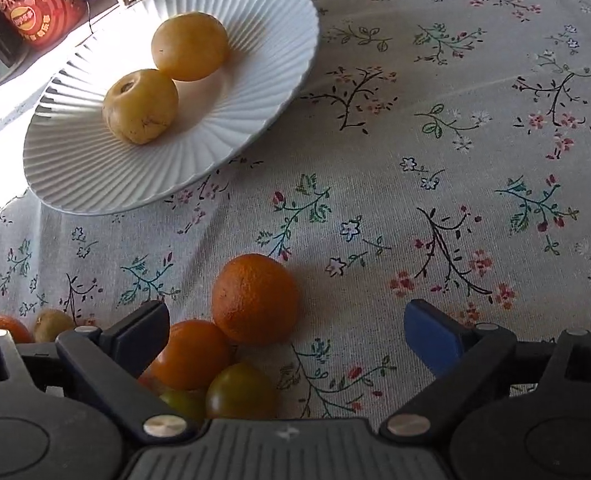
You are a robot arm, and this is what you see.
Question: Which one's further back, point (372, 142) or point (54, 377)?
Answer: Point (372, 142)

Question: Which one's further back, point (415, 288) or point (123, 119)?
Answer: Point (123, 119)

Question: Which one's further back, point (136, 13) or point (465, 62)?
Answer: Point (136, 13)

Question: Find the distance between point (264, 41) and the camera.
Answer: Approximately 23.2 centimetres

